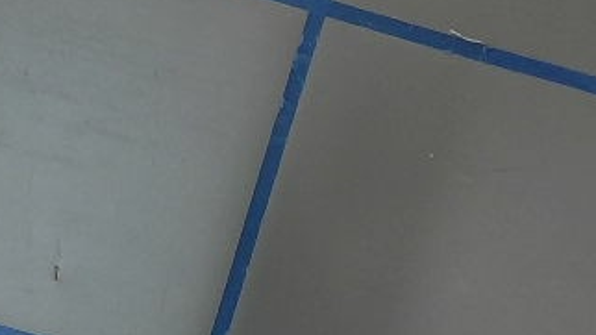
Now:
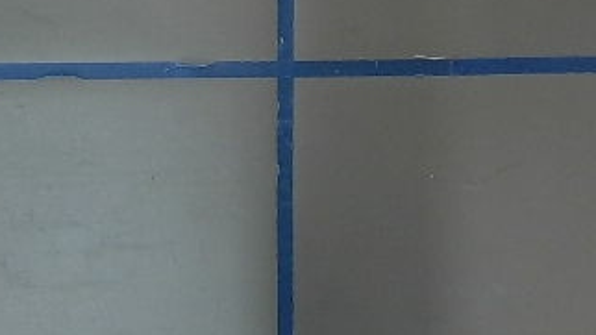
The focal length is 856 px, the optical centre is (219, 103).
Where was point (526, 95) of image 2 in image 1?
[547, 103]
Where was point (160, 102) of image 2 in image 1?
[186, 1]
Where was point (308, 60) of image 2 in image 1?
[344, 3]
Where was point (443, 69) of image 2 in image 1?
[474, 53]
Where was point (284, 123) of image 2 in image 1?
[302, 58]
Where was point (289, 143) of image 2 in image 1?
[301, 80]
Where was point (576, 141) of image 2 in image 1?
[582, 164]
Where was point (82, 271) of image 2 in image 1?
[58, 144]
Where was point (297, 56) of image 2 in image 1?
out of view
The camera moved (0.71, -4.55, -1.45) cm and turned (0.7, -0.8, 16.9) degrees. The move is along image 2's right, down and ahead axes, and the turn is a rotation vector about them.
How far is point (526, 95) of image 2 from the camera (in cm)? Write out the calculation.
In image 1: (547, 103)
Lens distortion: small
Without the rotation = (547, 103) rotated by (-0.7, 0.8, -16.9) degrees = (548, 16)
Parallax in y = 16 − 95 = -79 px
Pixels from centre = 16 − 103 = -87 px
Depth = (focal length × move down − pixels from centre × move ahead) / parallax = (856 × (-4.55) − (-87) × (-1.45)) / (-79) = (-3894.8 − 126.15) / (-79) = -4020.95 / (-79) = 50.9 cm
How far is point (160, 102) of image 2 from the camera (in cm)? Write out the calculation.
In image 1: (186, 1)
Lens distortion: small
Without the rotation = (186, 1) rotated by (-0.7, 0.8, -16.9) degrees = (171, 24)
Parallax in y = 24 − 102 = -78 px
Pixels from centre = 24 − 103 = -79 px
Depth = (focal length × move down − pixels from centre × move ahead) / parallax = (856 × (-4.55) − (-79) × (-1.45)) / (-78) = (-3894.8 − 114.55) / (-78) = -4009.35 / (-78) = 51.4 cm
